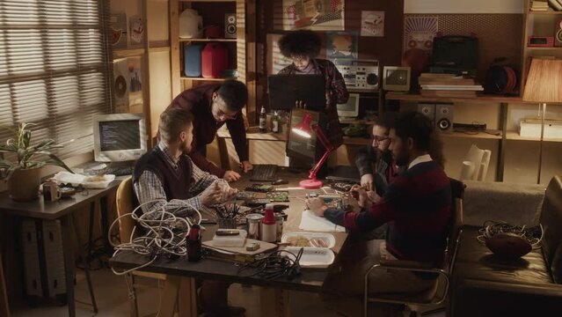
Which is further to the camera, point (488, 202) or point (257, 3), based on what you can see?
point (257, 3)

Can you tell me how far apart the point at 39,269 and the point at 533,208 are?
325cm

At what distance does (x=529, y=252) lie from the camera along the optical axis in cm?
365

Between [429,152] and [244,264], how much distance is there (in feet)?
3.49

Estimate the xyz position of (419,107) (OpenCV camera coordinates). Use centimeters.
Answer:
(116, -42, 516)

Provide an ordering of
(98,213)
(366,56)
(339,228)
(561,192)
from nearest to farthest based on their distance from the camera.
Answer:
(339,228) → (561,192) → (98,213) → (366,56)

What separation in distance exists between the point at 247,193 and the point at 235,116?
2.82 feet

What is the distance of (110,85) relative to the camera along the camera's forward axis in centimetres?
480

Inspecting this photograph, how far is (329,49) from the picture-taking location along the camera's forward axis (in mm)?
5727

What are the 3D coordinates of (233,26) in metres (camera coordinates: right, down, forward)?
(-0.45, -1.23, 5.79)

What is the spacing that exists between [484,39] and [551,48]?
1.81 ft

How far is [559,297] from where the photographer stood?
2.57 meters

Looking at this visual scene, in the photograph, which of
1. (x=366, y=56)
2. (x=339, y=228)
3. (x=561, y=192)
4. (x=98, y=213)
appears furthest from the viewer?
(x=366, y=56)

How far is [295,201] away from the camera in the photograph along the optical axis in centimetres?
341

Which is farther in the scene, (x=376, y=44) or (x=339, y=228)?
(x=376, y=44)

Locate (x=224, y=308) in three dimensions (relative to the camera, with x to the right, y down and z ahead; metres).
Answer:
(-0.33, 0.87, 3.57)

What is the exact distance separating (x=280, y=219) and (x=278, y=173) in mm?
1234

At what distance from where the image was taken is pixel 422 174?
9.01 ft

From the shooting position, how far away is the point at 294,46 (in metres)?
4.90

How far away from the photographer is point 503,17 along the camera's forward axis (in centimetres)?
522

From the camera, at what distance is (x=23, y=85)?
3.96 m

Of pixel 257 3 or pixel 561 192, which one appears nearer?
pixel 561 192

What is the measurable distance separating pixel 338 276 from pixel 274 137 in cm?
262
